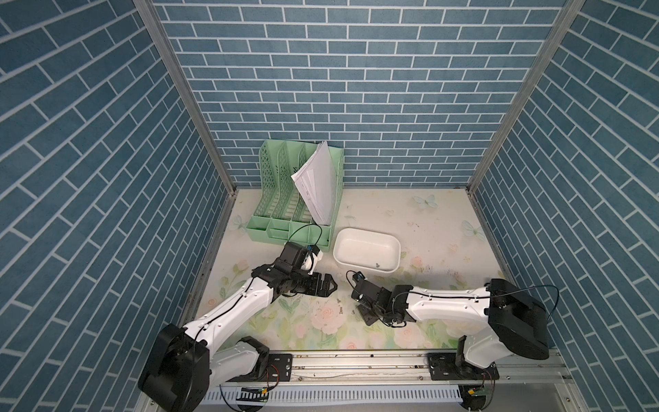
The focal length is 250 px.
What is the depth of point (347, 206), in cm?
116.0
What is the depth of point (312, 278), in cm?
73.9
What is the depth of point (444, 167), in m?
1.181
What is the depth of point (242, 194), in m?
1.211
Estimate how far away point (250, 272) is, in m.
0.952
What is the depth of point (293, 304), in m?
0.874
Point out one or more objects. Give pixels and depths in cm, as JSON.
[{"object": "white paper stack", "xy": [316, 181], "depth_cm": 92.7}]
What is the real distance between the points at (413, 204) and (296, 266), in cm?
70.7
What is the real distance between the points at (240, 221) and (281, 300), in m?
0.414
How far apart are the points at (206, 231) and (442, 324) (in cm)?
97.1
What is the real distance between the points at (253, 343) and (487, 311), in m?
0.564
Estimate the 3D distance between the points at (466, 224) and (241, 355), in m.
0.975
